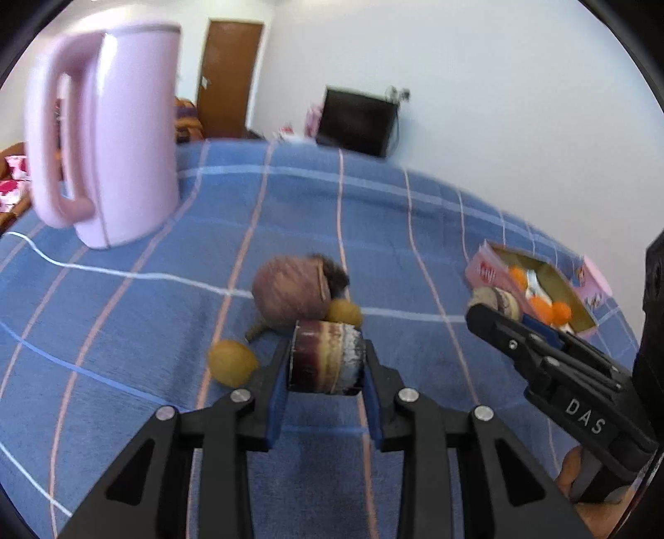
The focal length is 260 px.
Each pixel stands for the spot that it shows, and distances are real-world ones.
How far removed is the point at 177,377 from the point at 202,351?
0.077 ft

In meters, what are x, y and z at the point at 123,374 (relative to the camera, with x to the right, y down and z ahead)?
(-0.115, 0.052, 0.104)

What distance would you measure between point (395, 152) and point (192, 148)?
1508 millimetres

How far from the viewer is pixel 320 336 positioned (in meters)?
0.102

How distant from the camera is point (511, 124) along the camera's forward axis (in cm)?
79.3

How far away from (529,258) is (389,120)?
1.352 m

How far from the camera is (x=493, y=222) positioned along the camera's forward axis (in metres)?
0.316

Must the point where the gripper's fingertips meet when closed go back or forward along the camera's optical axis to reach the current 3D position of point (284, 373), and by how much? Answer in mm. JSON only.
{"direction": "back", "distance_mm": 38}

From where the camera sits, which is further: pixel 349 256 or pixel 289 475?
pixel 349 256

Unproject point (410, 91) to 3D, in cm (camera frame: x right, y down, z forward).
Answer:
(54.1, -121.4, 120.2)

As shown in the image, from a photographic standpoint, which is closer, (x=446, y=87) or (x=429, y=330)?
(x=429, y=330)

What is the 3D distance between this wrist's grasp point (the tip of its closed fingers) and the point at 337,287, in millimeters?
55

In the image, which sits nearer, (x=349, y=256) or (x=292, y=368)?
(x=292, y=368)

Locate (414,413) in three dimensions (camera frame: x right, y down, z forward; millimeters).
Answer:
(28, 40, 67)

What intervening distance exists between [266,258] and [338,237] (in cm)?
8.4

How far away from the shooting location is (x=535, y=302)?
20.9 cm

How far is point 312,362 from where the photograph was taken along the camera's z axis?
9.7cm

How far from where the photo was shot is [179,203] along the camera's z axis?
0.252m

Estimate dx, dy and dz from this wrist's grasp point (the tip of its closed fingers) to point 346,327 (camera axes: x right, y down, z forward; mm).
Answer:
(10, -16, -22)

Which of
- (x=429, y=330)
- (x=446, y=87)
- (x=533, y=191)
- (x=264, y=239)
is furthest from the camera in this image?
(x=446, y=87)

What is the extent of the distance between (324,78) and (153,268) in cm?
249.5

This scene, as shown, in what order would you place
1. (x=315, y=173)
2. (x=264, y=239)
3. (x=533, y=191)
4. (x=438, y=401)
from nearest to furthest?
(x=438, y=401), (x=264, y=239), (x=315, y=173), (x=533, y=191)

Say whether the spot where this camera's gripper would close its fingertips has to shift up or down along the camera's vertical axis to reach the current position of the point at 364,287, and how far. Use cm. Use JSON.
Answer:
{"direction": "up", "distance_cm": 3.2}

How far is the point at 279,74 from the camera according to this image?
2.437 m

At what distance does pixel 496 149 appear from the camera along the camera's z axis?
0.911 metres

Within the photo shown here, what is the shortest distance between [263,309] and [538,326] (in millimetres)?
176

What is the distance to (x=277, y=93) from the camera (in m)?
2.577
